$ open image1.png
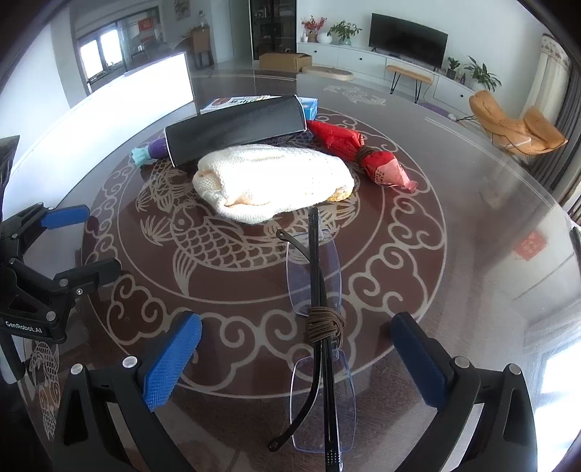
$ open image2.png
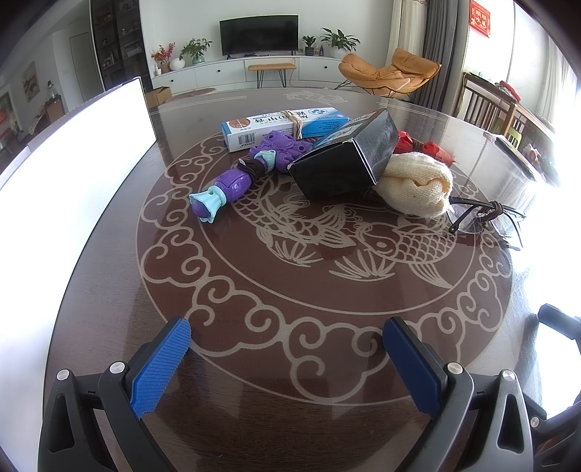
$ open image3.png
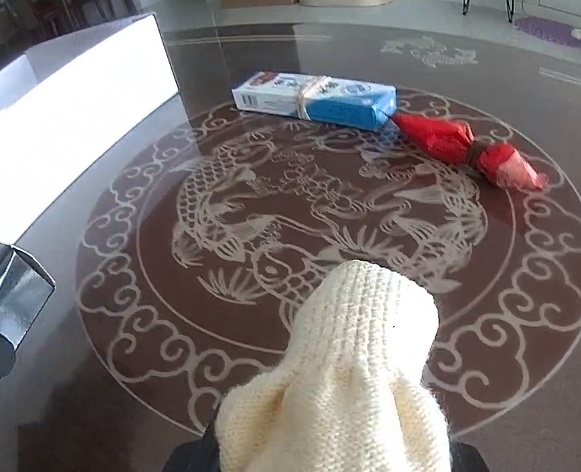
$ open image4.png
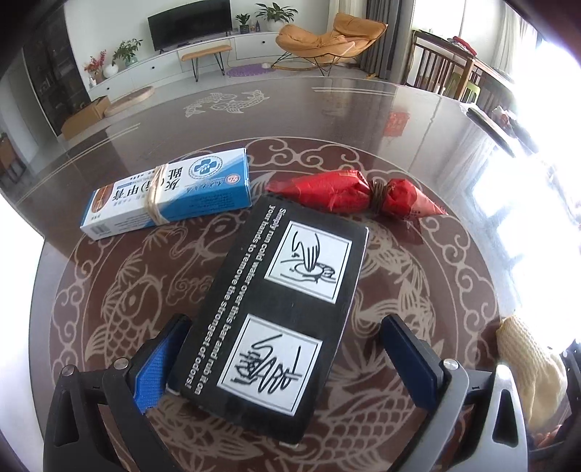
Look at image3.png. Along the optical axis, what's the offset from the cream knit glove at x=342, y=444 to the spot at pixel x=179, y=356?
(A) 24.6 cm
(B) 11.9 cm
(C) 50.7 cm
B
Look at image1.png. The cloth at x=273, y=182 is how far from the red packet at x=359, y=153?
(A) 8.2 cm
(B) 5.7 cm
A
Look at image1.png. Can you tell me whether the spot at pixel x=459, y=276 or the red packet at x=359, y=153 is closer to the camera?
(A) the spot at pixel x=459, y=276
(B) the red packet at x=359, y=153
A
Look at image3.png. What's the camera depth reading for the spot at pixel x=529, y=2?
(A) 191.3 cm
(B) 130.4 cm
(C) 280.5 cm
A
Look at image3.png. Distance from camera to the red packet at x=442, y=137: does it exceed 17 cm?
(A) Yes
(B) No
A
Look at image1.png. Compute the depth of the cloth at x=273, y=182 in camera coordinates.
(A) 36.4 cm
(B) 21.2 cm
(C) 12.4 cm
C
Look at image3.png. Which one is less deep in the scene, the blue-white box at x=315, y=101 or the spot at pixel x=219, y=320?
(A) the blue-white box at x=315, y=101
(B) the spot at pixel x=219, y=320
B
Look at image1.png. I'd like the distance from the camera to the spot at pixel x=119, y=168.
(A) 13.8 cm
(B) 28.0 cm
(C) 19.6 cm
C
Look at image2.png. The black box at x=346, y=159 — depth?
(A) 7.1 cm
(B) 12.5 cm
B
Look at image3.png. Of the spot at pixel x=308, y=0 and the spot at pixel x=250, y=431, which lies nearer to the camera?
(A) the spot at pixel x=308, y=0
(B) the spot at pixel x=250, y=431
B
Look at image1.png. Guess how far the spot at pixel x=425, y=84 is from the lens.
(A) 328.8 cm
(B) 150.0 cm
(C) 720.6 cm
B
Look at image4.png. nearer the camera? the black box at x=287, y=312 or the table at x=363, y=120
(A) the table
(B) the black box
B
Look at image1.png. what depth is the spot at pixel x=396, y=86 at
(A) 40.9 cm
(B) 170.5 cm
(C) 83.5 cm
B
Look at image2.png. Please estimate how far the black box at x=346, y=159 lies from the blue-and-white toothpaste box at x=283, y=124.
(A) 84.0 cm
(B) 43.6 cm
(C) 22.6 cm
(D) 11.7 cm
D
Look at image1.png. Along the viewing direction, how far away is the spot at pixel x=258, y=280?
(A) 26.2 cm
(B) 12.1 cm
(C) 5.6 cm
B
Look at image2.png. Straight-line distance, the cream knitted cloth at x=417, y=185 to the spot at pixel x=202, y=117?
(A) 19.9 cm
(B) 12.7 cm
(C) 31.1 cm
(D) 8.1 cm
C
